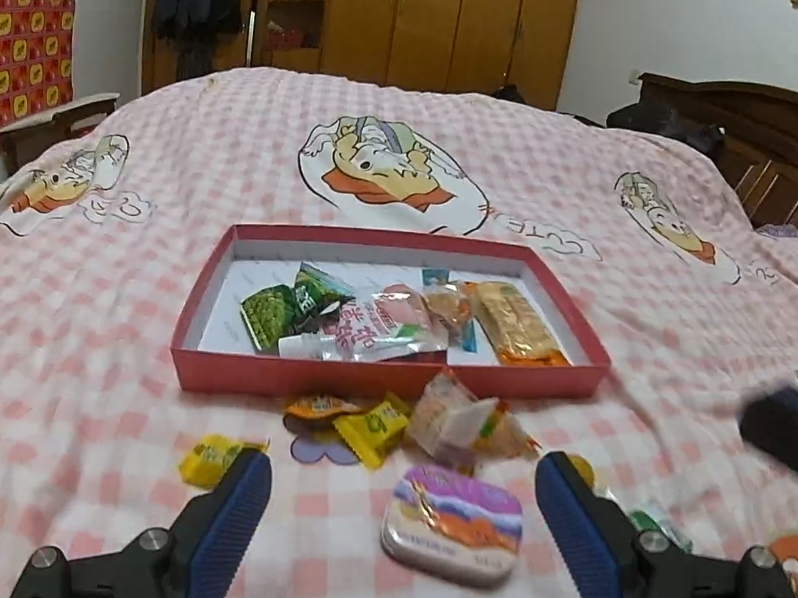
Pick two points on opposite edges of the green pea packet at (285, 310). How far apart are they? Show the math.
Real size ≈ 6.8 cm
Edges: (250, 333), (336, 279)
Apparent size = √((336 − 250)² + (333 − 279)²) = 102 px
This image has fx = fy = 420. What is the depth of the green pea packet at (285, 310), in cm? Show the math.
Distance from the camera = focal length × real size / apparent size = 420 × 6.8 / 102 = 28.0 cm
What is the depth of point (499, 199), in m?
0.563
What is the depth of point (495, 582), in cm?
15.2
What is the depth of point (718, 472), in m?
0.202
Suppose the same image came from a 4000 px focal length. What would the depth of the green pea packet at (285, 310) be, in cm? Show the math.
Distance from the camera = focal length × real size / apparent size = 4000 × 6.8 / 102 = 266.7 cm
